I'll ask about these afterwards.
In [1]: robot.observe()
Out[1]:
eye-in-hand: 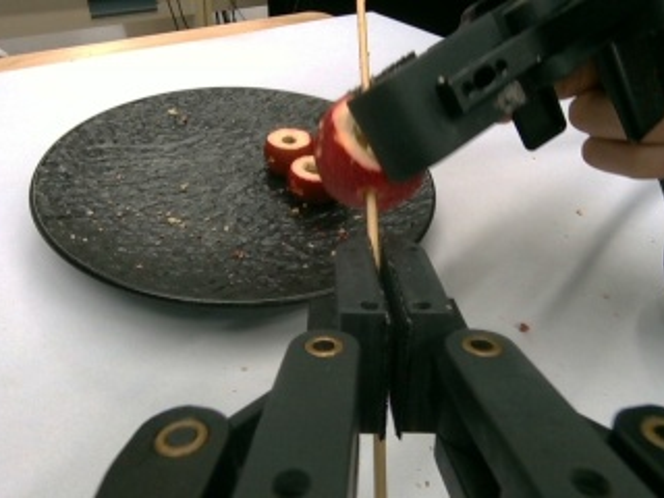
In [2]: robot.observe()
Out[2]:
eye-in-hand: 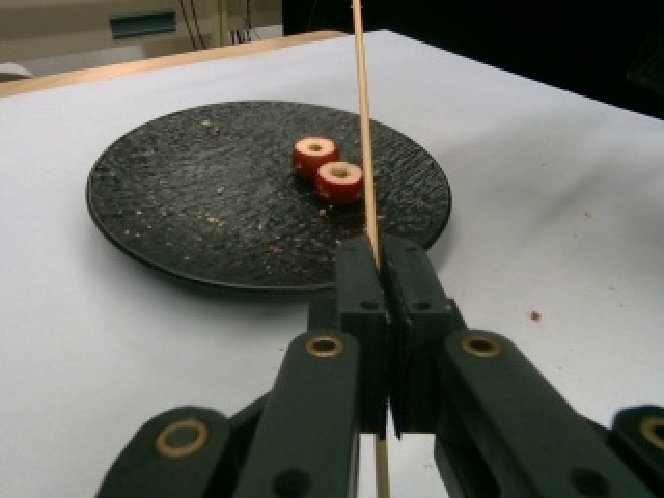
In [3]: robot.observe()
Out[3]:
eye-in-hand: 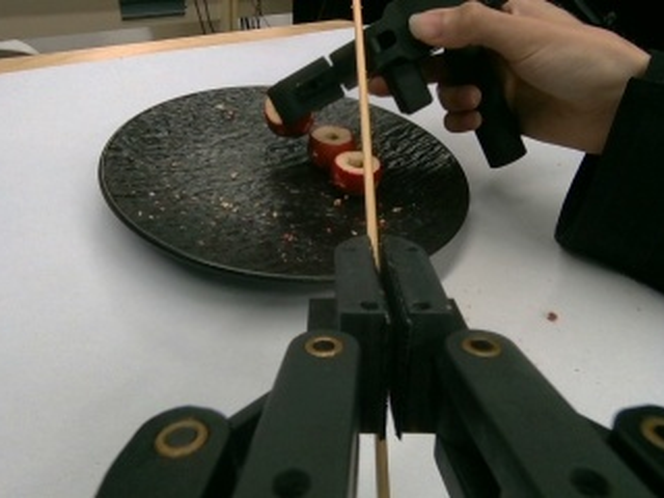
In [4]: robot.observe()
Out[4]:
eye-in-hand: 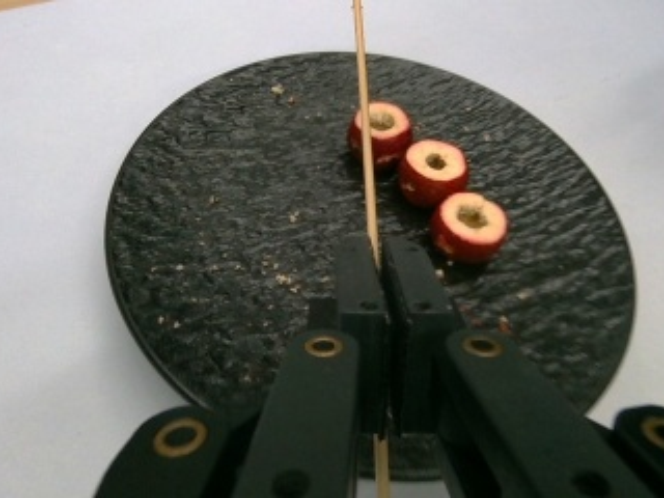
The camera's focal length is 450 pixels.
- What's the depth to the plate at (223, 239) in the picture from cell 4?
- Approximately 17.6 centimetres.
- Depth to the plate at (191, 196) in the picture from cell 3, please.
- The depth is 24.1 centimetres.
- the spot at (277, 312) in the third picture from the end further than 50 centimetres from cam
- no
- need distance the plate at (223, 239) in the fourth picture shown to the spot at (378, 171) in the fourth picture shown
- Close to 7.9 centimetres.
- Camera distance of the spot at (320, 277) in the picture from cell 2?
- I'd estimate 20.9 centimetres.
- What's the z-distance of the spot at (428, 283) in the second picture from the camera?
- Somewhere near 8.6 centimetres.
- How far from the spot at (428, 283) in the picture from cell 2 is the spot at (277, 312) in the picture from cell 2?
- About 13.7 centimetres.
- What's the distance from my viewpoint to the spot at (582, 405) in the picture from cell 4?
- Maybe 14.4 centimetres.
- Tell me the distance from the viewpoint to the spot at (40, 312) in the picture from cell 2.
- About 20.0 centimetres.
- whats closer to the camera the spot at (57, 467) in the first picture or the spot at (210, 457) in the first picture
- Going with the spot at (210, 457) in the first picture.
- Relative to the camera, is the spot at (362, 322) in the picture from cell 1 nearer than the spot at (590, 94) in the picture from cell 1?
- yes
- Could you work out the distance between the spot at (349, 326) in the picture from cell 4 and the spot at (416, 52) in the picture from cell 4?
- Around 26.4 centimetres.
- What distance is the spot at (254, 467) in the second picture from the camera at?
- Somewhere near 4.8 centimetres.
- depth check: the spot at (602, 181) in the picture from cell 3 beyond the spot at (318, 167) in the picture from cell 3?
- no
